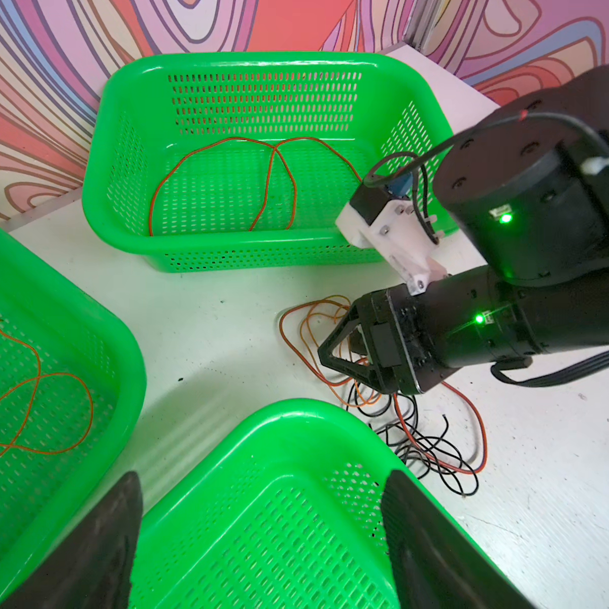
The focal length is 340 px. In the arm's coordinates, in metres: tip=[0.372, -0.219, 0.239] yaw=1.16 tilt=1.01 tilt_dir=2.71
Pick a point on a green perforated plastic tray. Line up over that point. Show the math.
Green perforated plastic tray: pixel (265, 531)
Where the gripper would land: (249, 510)
Error right in the picture ~ 0.014 m
Error up in the picture ~ -0.014 m
Picture right, in the arm's axes = (cos(yaw), sin(yaw)) = (cos(1.16), sin(1.16)) = (0.399, 0.917)
Picture up, in the arm's axes = (-sin(yaw), cos(yaw)) = (-0.917, 0.399)
Move = error right * picture right + error up * picture up = 0.014 * (0.399, 0.917) + (-0.014) * (-0.917, 0.399) = (0.018, 0.007) m
Goal = tip + move = (0.372, -0.219) + (0.018, 0.007) = (0.390, -0.212) m
Length of the move = sqrt(0.018**2 + 0.007**2) = 0.019 m
Lined up before the move (within 0.02 m)? 0.019 < 0.02, so yes
